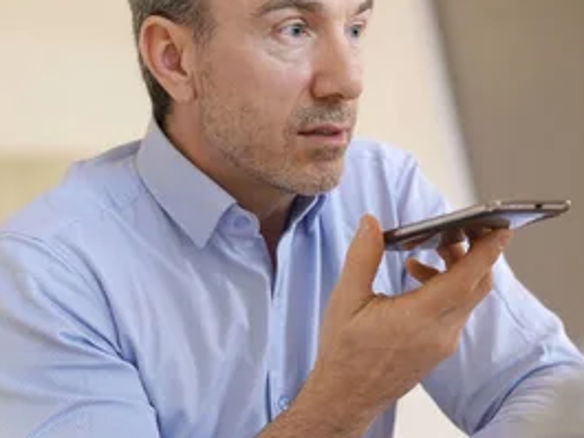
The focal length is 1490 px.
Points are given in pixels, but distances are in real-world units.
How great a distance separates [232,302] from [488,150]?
1518 mm

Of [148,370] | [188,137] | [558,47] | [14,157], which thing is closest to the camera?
[148,370]

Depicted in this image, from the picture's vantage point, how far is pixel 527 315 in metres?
1.65

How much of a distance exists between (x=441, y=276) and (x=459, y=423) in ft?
1.48

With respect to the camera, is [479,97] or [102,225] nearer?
[102,225]

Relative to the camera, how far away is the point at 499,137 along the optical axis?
295 cm

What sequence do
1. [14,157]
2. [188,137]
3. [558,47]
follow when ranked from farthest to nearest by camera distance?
[14,157], [558,47], [188,137]

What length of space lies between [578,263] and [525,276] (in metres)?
0.11

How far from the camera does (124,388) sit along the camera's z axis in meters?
1.38

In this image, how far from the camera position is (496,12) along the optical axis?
9.73 ft

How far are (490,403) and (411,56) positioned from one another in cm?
157

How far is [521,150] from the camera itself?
293 centimetres

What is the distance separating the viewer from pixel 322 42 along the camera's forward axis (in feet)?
5.51

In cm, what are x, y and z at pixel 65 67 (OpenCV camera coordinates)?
(-112, -75, 746)

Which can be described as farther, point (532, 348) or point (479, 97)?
point (479, 97)

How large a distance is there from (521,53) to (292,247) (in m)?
1.38

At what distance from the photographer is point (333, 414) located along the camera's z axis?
1.30 meters

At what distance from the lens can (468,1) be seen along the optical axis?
3016mm

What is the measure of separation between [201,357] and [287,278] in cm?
17

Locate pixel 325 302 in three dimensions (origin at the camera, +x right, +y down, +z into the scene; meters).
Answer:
(0.04, 0.09, 1.65)

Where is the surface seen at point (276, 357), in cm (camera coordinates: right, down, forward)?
(-2, 15, 157)

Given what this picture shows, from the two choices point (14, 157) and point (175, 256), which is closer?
point (175, 256)

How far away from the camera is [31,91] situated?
753 centimetres
